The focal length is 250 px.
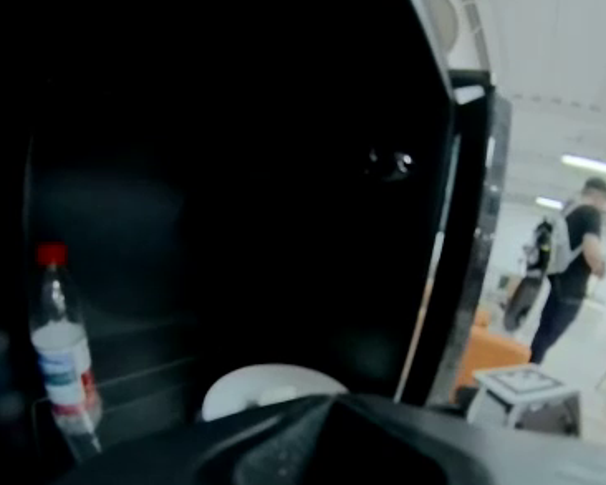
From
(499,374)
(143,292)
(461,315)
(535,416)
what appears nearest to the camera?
(535,416)

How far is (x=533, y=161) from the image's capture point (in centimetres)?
312.4

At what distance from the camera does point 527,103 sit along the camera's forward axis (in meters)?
2.167

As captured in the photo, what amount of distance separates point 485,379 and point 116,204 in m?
0.424

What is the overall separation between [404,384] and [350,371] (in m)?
0.068

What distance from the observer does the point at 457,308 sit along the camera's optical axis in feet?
0.692

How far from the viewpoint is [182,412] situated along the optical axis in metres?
0.362

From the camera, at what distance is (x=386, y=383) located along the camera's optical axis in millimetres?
242

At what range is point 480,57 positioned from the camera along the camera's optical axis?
0.191m

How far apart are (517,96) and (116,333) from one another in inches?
151.48

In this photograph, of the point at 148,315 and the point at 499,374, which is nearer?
the point at 499,374

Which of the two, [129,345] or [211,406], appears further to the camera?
[129,345]

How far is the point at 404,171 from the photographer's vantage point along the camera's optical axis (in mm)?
225

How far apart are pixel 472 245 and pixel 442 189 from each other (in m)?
0.062

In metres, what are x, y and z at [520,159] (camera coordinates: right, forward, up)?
(3.605, 3.259, 1.523)

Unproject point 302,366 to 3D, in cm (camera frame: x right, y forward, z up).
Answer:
(-0.4, 31.8, -17.1)

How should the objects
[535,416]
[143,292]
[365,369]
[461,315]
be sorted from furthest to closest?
[143,292] → [365,369] → [461,315] → [535,416]

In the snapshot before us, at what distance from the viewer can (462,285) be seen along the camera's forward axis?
0.209m

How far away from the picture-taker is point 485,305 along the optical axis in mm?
1735

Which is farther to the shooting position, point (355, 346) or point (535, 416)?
point (355, 346)

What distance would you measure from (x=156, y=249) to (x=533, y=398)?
42.4 cm

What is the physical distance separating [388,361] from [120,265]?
0.346 metres

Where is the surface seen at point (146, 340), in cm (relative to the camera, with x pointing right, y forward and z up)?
(-23.0, 32.0, -13.5)
